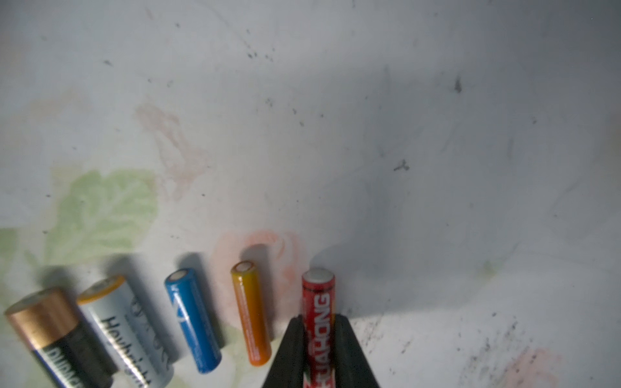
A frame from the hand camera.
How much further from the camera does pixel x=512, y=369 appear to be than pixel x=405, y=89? 4.1 centimetres.
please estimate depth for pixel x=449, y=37 7.4 centimetres.
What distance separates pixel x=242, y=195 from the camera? 8.4 centimetres.
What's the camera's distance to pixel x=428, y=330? 10.7 centimetres.
